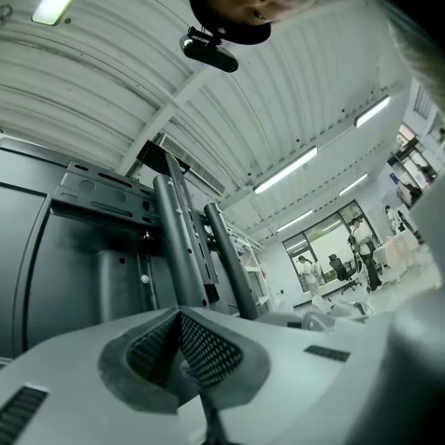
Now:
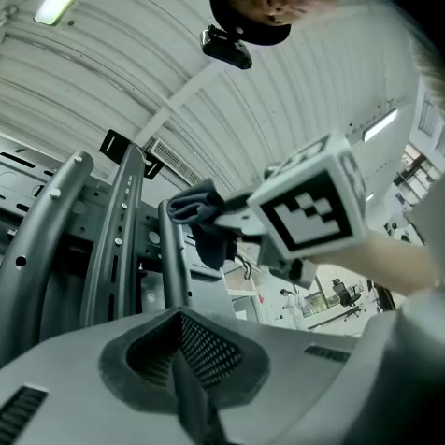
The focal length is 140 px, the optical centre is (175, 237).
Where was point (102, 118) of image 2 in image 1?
[107, 115]
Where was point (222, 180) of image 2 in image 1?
[223, 167]
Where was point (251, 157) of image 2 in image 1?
[250, 145]
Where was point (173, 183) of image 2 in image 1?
hidden
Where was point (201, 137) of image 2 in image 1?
[203, 129]
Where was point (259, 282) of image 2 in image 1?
[261, 260]
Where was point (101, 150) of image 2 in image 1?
[137, 157]
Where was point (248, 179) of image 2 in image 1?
[247, 164]
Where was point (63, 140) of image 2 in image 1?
[68, 140]
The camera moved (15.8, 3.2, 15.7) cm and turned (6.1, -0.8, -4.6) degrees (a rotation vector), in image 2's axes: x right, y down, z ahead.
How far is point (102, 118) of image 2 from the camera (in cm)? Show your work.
Same point in image 1: (107, 115)
Lens distortion: too large to triangulate
Depth ≈ 108.2 cm
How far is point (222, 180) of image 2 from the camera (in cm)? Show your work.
Same point in image 1: (223, 167)
Lens distortion: too large to triangulate
Depth ≈ 186.5 cm
